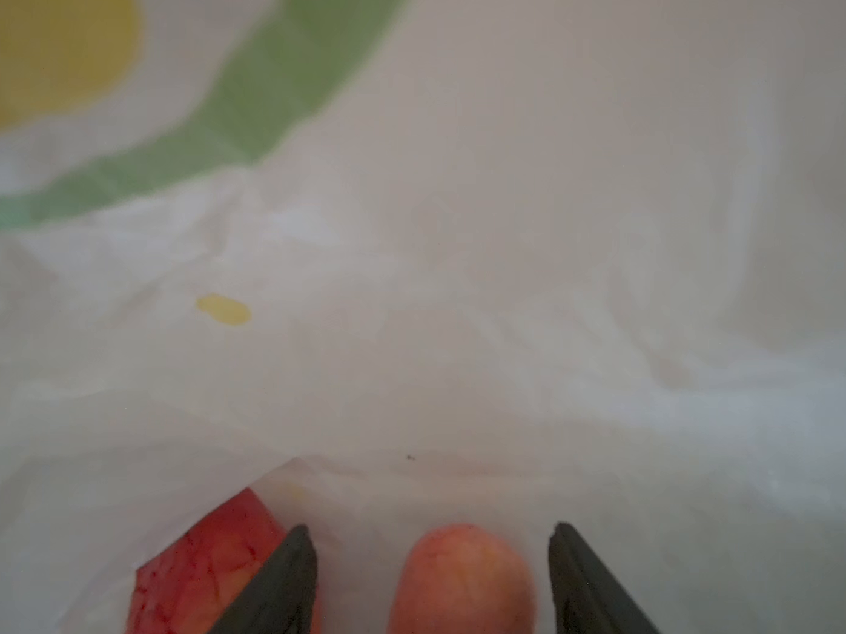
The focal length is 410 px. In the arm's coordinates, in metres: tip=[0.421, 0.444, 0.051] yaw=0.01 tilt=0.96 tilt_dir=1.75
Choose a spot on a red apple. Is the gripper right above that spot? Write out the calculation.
Red apple: at (207, 583)
Going straight down, the gripper lands at: (436, 547)
Error right in the image: about -0.054 m
Error up in the image: about -0.007 m
Image right, in the arm's axes = (cos(yaw), sin(yaw)) = (cos(0.01), sin(0.01)) = (1.000, 0.010)
Image up, in the arm's axes = (-sin(yaw), cos(yaw)) = (-0.010, 1.000)
Move = error right * image right + error up * image up = -0.054 * (1.000, 0.010) + (-0.007) * (-0.010, 1.000) = (-0.054, -0.008) m
New position = tip + move = (0.421, 0.444) + (-0.054, -0.008) = (0.367, 0.436) m
Length of the move = sqrt((-0.054)^2 + (-0.008)^2) = 0.055 m
Lined up (within 0.02 m)? 0.055 >= 0.02, so no
